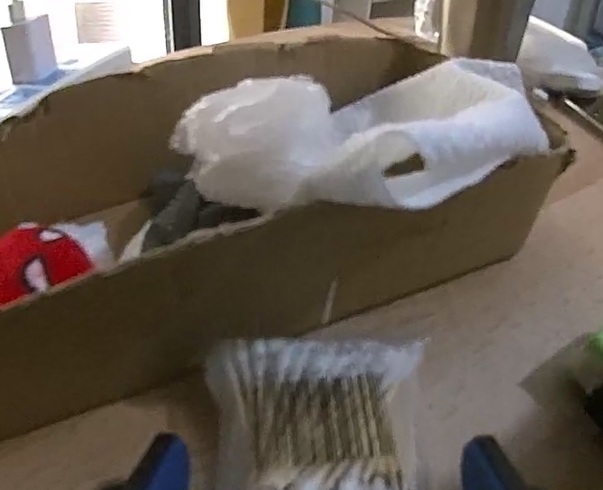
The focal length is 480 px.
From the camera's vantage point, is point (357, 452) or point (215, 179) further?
point (215, 179)

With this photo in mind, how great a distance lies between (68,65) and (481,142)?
35.5cm

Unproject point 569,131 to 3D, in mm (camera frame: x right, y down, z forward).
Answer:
(212, -100, 337)

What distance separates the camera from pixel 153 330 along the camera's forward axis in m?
0.132

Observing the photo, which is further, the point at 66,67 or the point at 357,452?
the point at 66,67

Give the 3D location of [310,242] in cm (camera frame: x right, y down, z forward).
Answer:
(0.3, -0.1, 13.5)

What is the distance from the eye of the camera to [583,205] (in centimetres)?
25.8

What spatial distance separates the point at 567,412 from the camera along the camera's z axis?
0.153 m

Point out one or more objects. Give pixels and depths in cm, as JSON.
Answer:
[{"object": "red plush", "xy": [33, 268], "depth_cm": 14.1}, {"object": "white towel", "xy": [434, 147], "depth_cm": 10.4}, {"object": "cardboard box", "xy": [185, 287], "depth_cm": 12.5}]

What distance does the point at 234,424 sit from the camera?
122mm

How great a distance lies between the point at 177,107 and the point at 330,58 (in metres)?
0.083

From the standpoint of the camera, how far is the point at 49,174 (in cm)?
20.4

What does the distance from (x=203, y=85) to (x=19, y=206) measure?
0.106 metres

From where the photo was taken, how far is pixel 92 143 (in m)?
0.208

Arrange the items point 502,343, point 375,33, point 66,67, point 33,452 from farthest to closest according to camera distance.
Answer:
point 375,33
point 66,67
point 502,343
point 33,452

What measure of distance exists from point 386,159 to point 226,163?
0.055 m

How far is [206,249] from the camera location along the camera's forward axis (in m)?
0.117

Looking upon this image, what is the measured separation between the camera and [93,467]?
134 mm
